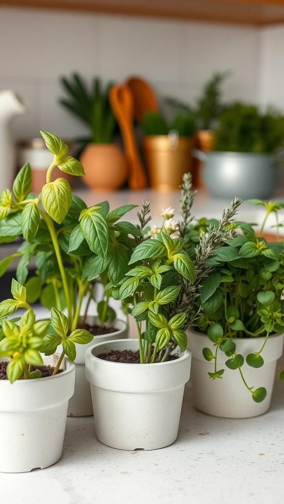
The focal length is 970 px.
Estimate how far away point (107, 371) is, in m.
1.143
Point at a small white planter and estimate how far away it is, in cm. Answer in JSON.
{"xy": [136, 398], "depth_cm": 114.3}
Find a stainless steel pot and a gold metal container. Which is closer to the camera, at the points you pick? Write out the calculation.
Stainless steel pot: at (239, 173), depth ≈ 205.6 cm
Gold metal container: at (167, 160), depth ≈ 230.0 cm
Compare the depths: 205.6 < 230.0
Answer: stainless steel pot
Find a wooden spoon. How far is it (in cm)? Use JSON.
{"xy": [128, 134], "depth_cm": 228.4}
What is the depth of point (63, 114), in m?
2.297
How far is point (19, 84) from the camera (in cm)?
222.9
